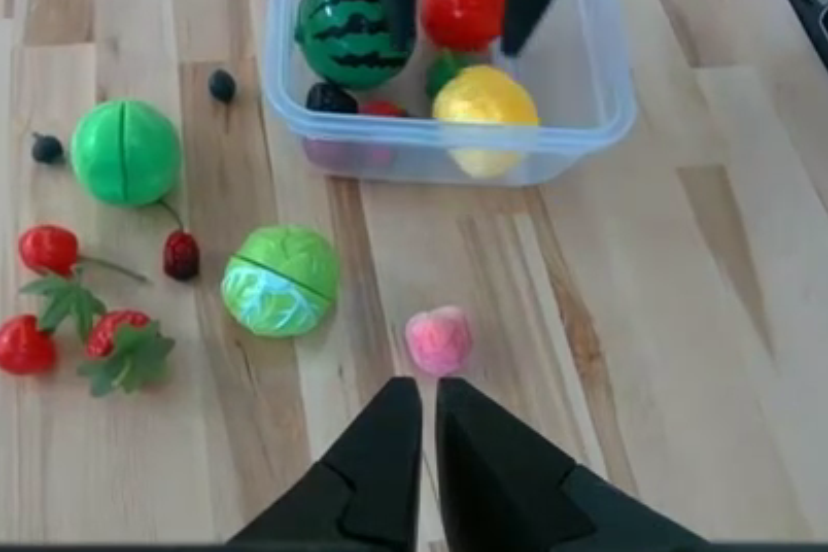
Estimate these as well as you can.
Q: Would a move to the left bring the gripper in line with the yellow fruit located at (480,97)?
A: No
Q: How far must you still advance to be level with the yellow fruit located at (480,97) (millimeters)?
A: 237 mm
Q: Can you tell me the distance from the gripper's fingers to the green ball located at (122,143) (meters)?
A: 0.24 m
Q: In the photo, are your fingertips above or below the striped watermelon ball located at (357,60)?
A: Below
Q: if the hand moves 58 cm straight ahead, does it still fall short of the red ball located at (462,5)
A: No
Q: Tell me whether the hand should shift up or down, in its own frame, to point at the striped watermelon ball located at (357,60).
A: Up
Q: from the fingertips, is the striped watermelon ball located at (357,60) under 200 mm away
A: No
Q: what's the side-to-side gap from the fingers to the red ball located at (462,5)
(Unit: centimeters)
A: Right: 3 cm
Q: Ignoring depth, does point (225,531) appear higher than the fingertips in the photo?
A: No
